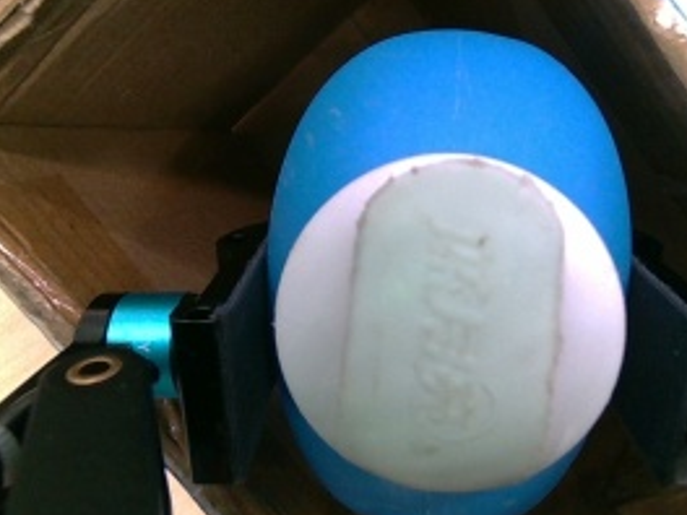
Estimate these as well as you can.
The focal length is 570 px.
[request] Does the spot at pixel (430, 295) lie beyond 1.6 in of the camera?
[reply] Yes.
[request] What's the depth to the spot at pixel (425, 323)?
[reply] 2.6 in.
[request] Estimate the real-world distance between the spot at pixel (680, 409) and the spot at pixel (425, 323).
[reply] 1.5 in.
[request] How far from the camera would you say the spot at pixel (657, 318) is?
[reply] 3.1 in.
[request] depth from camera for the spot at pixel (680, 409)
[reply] 2.9 in.
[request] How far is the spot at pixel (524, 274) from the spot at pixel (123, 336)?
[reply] 2.1 in.
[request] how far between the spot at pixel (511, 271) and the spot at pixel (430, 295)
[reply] 0.4 in.
